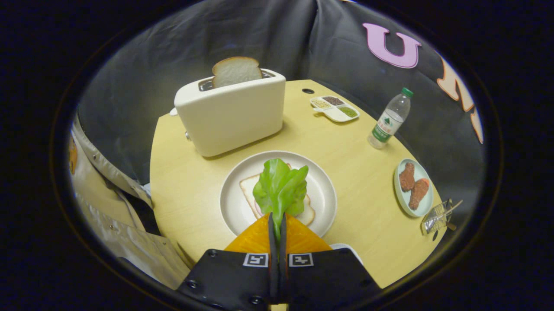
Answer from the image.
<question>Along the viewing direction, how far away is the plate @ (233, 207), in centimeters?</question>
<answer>Approx. 22.2 cm</answer>
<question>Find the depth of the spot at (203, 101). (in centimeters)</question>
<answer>Approx. 17.3 cm</answer>
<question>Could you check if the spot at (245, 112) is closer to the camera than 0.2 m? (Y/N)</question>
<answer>N</answer>
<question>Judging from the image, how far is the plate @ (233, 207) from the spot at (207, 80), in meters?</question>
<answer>Approx. 0.292 m</answer>
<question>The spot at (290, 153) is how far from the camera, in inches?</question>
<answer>Approx. 10.7 in</answer>
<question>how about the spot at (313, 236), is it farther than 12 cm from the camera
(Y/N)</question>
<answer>N</answer>
